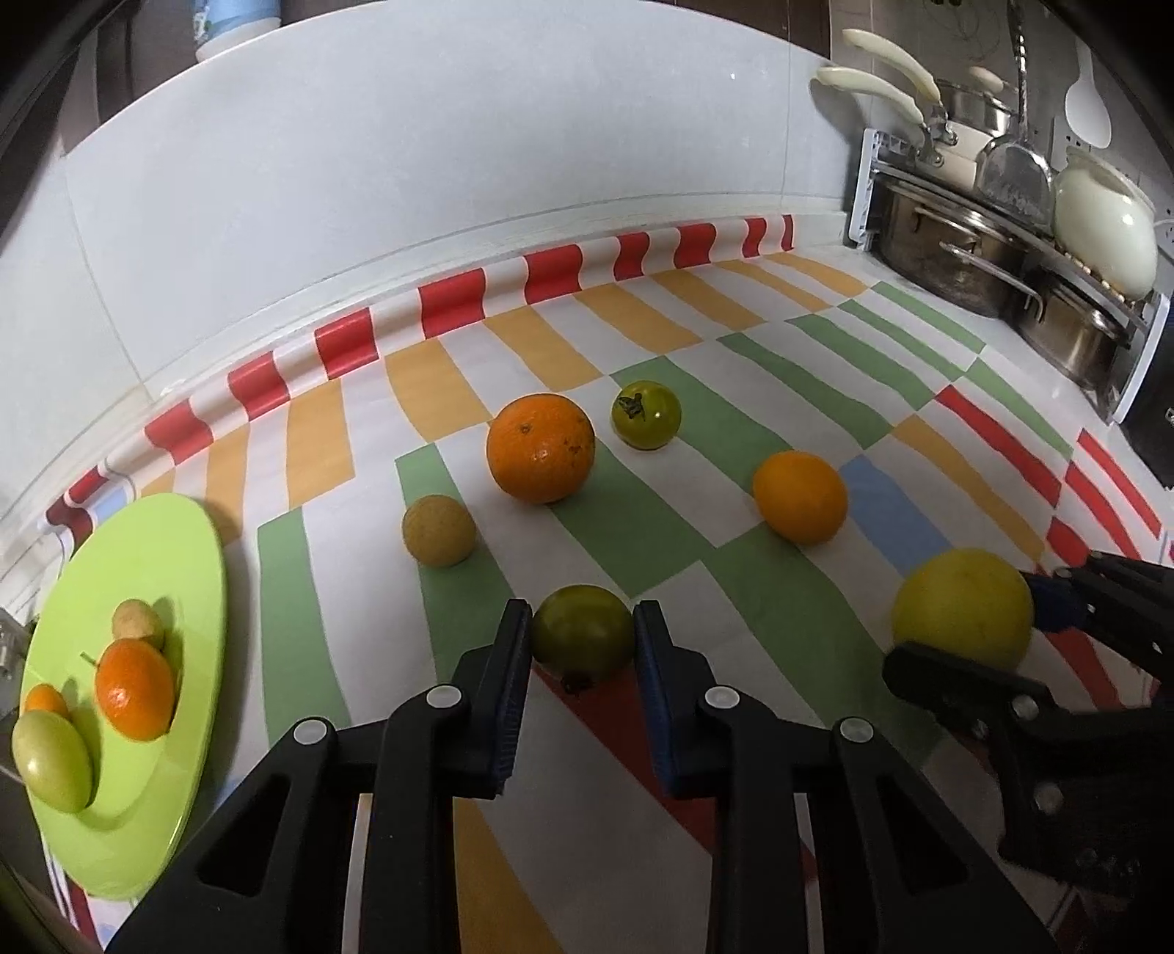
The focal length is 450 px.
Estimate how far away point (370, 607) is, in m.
0.149
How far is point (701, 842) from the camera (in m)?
0.094
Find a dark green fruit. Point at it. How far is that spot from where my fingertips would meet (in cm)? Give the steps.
Where the fingertips would meet: at (581, 616), depth ≈ 13.1 cm
Dark green fruit: at (582, 641), depth ≈ 10.8 cm
Forward = object depth - fingertip depth = 10.8 - 13.1 = -2.3 cm
Right of the fingertips ≈ 0.0 cm
Down from the fingertips ≈ 0.1 cm
Distance = sqrt(forward^2 + right^2 + down^2) = sqrt((-2.3)^2 + 0.0^2 + 0.1^2) = 2.3 cm
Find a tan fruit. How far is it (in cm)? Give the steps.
Pixel: (439, 530)
Edges: (421, 496), (455, 565)
Size in pixels = sqrt((455 - 421)^2 + (565 - 496)^2) = 77 px
True size ≈ 2.7 cm
Distance from the camera = focal length * true size / size in pixels = 450 * 2.7 / 77 = 15.8 cm
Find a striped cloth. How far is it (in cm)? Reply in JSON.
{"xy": [661, 353], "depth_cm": 24.8}
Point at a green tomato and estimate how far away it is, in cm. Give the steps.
Pixel: (646, 415)
Edges: (610, 415), (682, 415)
Size in pixels = 682 - 610 = 72 px
True size ≈ 3.0 cm
Distance from the camera = focal length * true size / size in pixels = 450 * 3.0 / 72 = 18.8 cm
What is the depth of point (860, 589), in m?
0.142
